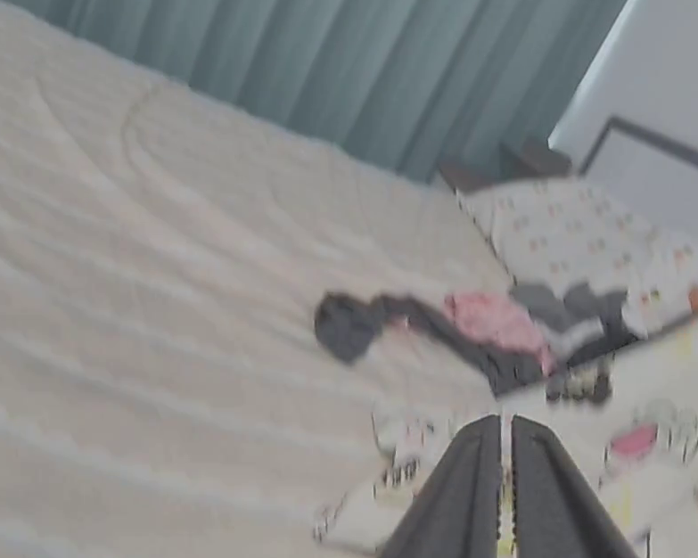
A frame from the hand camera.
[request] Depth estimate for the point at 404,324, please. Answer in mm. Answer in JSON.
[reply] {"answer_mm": 653}
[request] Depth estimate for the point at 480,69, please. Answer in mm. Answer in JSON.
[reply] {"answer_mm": 1487}
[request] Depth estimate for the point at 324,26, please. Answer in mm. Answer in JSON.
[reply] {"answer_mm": 1358}
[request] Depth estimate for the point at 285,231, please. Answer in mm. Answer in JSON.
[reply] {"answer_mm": 755}
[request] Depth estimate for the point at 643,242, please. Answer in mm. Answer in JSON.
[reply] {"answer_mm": 825}
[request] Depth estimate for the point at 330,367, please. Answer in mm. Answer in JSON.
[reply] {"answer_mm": 532}
